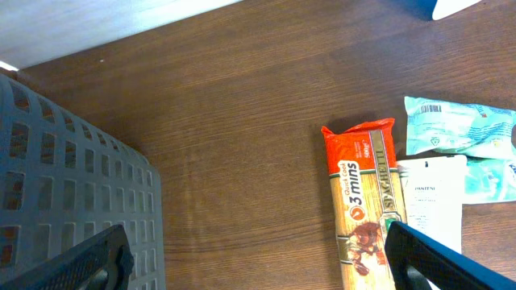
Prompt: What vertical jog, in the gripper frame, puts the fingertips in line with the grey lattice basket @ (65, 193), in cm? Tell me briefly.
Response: The gripper should go 5.7 cm down.

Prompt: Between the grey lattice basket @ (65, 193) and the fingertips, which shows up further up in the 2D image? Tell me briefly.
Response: The grey lattice basket @ (65, 193) is further up in the 2D image.

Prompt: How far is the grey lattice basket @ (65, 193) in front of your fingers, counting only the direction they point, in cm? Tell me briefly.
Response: Approx. 10.3 cm.

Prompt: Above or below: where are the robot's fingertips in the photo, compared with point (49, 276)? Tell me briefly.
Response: The robot's fingertips appear above point (49, 276) in the photo.

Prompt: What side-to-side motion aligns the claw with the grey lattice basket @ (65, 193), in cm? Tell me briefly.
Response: Just about 15.8 cm left.

